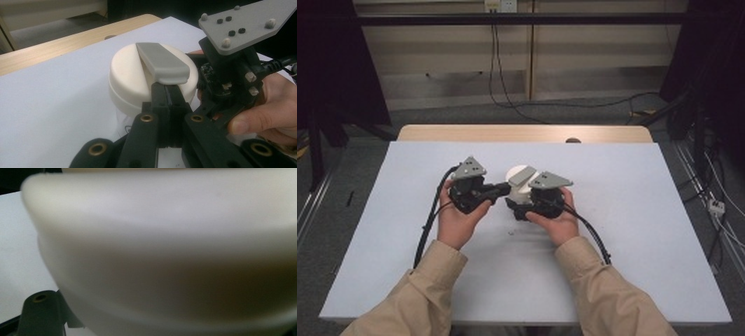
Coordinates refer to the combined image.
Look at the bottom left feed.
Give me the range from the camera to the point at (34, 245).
19 centimetres.

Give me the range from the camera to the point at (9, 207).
27 centimetres.

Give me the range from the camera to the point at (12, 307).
13 centimetres.

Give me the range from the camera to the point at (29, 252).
18 centimetres.

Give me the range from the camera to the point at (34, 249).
19 centimetres.

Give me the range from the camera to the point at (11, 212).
25 centimetres.

